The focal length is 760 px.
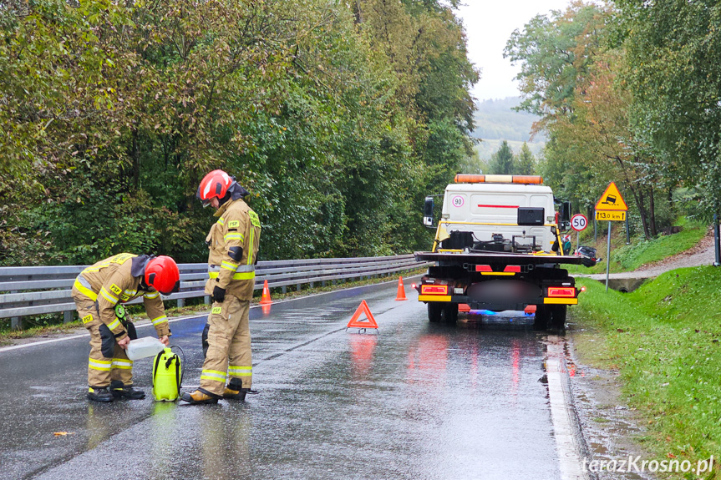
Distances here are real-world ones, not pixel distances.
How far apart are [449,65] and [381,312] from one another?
118ft

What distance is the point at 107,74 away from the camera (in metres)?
17.4

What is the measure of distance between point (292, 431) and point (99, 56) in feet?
30.6

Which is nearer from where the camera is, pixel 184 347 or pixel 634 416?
pixel 634 416

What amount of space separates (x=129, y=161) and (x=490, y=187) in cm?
940

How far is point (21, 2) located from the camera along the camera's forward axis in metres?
11.7

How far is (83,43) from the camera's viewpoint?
1259 centimetres

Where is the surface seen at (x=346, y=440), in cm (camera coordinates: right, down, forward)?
(-10, 145, 549)

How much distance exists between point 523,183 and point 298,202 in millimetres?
10403

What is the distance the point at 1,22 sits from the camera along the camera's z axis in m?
10.8

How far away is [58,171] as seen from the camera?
54.7ft

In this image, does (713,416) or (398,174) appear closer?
(713,416)

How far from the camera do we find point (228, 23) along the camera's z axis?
19016mm

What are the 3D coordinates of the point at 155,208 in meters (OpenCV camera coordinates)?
(-5.22, -0.81, 19.34)

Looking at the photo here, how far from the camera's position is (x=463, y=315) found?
16.2 metres

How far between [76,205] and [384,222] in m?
24.3

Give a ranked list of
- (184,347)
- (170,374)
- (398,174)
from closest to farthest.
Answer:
(170,374) → (184,347) → (398,174)

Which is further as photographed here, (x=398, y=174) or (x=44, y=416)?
(x=398, y=174)

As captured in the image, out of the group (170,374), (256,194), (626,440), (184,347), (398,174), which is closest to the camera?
(626,440)

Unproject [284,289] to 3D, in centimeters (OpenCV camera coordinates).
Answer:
(-228, 148, 2278)

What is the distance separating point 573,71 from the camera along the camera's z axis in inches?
2344

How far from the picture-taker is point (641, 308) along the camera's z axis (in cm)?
2019

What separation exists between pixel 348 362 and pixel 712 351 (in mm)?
4625
